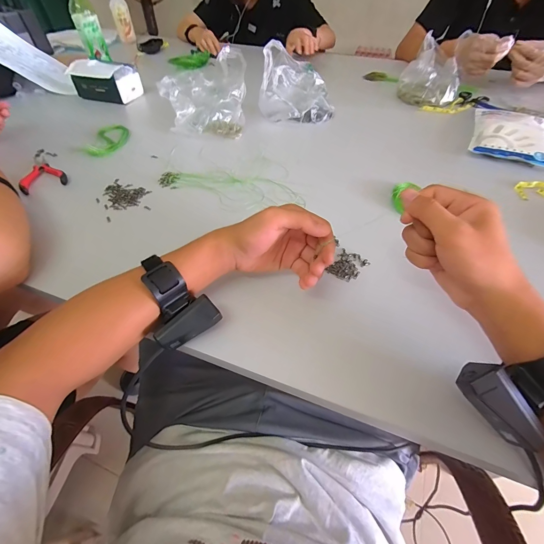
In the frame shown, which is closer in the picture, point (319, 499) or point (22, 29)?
point (319, 499)

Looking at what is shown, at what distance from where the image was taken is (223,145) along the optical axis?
61.4cm

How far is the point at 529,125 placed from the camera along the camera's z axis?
61.9 cm

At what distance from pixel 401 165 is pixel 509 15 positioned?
0.792 metres

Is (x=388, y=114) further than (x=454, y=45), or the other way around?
(x=454, y=45)

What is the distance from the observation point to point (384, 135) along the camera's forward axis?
67.5 cm

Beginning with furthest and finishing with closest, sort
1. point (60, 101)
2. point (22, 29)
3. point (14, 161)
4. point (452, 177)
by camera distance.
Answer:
point (22, 29) → point (60, 101) → point (14, 161) → point (452, 177)

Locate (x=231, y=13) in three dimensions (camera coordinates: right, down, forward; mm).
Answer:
(-159, -1024, 1177)

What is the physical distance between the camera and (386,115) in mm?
732

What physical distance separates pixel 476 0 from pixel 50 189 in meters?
1.307

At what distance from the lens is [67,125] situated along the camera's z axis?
30.90 inches

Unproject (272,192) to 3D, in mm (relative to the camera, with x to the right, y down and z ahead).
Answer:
(0, -142, 528)

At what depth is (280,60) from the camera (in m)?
0.629

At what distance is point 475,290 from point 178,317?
288 millimetres

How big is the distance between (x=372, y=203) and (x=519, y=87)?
656 millimetres

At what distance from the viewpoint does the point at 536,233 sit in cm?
45.6

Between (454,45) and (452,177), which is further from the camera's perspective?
(454,45)

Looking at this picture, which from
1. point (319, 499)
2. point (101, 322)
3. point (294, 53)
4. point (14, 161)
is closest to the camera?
point (101, 322)

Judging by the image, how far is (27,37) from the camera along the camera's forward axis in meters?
1.064

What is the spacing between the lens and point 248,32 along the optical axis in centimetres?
122.2

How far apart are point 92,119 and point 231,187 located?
60.4 cm

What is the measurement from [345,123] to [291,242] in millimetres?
490

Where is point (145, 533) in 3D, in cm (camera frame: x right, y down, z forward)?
(-13.6, 28.1, 31.8)
